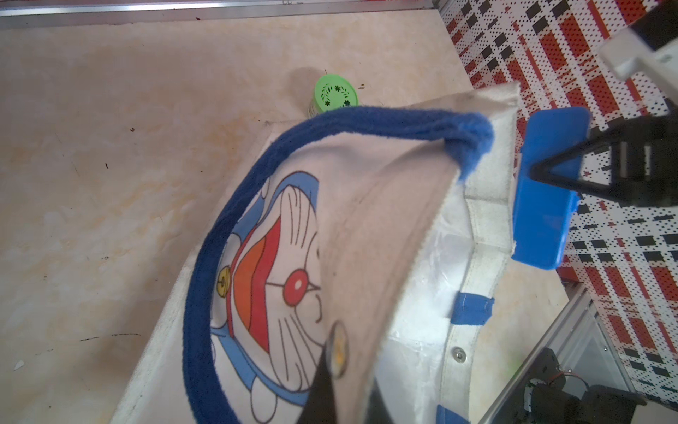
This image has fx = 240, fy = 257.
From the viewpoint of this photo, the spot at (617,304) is 535 millimeters away.
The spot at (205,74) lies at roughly 333 millimeters from the camera.
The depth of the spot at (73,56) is 280 millimeters.
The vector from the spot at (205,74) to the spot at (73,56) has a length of 137 millimeters.
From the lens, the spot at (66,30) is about 283 millimeters away.
